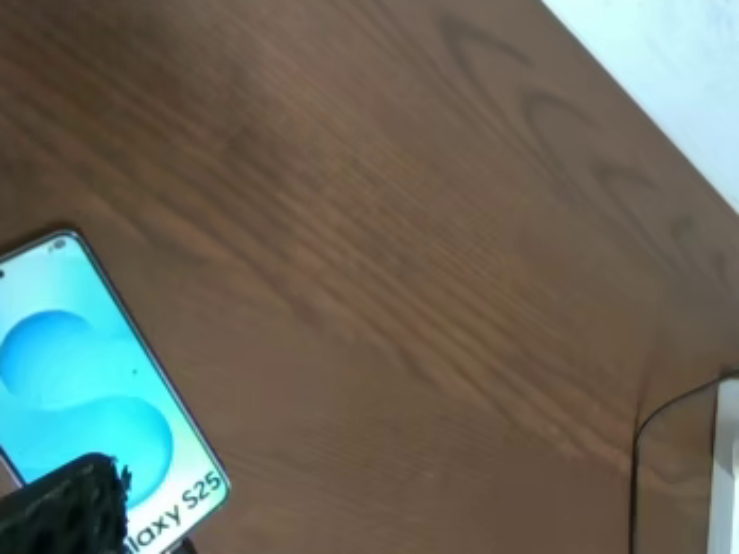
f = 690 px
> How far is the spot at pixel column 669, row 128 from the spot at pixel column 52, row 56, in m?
0.577
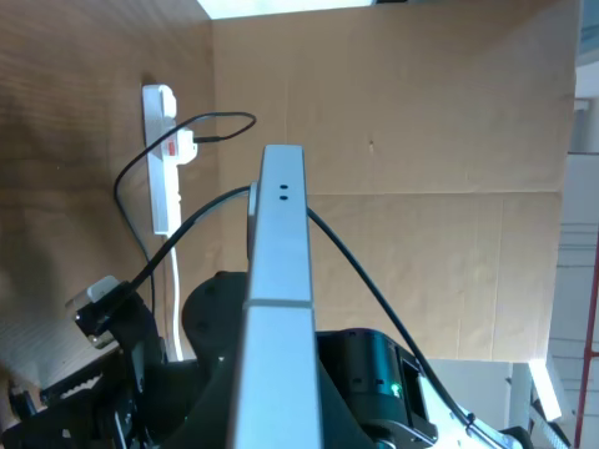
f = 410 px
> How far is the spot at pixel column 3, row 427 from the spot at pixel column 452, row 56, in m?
0.971
